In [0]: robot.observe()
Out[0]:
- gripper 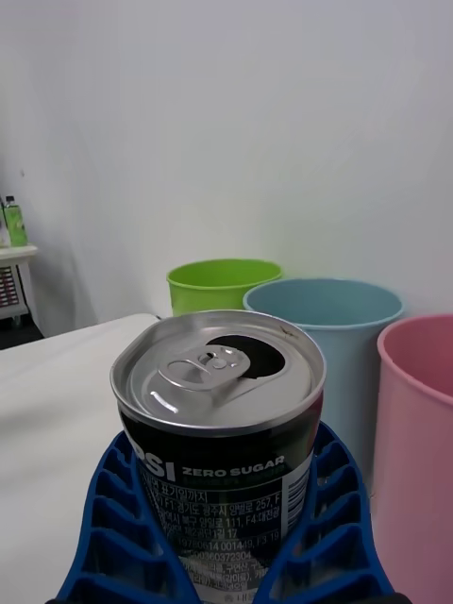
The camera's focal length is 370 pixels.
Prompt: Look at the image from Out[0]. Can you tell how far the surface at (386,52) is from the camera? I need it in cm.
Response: about 36.7 centimetres

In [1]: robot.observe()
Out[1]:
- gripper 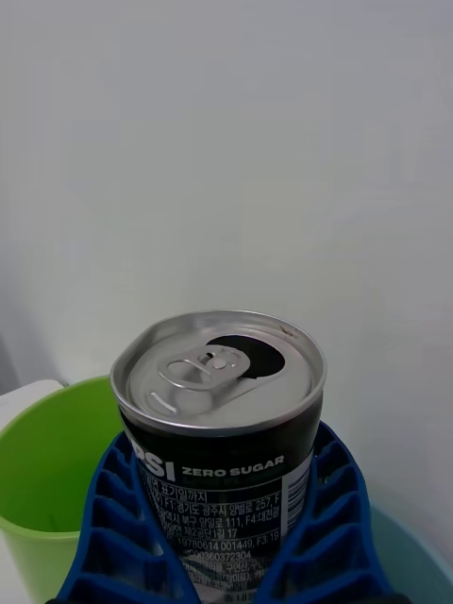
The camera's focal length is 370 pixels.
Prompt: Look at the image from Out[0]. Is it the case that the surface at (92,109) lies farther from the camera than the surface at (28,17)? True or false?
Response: false

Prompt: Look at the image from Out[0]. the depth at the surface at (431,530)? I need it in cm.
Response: about 24.7 centimetres

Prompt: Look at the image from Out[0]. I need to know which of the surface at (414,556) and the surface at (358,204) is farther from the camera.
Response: the surface at (358,204)

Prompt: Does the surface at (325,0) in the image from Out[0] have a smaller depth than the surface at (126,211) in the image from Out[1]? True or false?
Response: false

